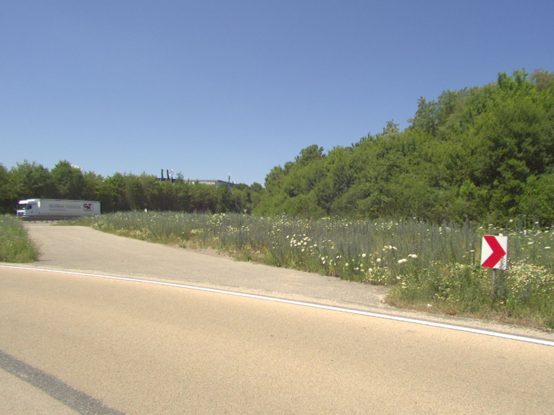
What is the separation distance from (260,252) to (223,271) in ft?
7.34

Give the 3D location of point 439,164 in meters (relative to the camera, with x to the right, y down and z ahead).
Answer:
(15.43, -3.99, 38.32)

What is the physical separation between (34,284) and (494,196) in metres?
29.5

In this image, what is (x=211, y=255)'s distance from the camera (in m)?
15.7

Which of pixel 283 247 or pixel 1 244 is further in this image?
pixel 1 244

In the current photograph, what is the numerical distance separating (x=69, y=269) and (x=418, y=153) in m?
36.9

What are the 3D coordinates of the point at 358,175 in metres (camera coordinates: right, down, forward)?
(9.49, -3.65, 47.23)

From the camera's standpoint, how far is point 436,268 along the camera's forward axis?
8002 mm

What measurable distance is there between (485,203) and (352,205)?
52.4 ft

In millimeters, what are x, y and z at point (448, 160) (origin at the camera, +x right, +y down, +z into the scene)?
(14663, -3882, 34487)

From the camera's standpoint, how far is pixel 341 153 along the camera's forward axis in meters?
62.8

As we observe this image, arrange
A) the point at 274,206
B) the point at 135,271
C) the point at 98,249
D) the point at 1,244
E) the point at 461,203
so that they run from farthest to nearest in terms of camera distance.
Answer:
the point at 274,206 → the point at 461,203 → the point at 98,249 → the point at 1,244 → the point at 135,271

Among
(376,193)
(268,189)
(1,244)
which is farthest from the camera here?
(268,189)

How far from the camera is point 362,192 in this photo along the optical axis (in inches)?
1666

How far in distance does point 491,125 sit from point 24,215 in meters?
79.7

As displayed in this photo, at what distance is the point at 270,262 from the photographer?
11.9 metres

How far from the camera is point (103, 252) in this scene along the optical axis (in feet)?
55.1

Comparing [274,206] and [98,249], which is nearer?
[98,249]

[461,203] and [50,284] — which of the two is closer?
[50,284]

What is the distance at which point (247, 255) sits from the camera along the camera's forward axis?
544 inches

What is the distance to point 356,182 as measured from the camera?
154 feet

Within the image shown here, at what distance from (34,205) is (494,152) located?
3092 inches

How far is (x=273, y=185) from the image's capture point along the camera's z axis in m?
79.6
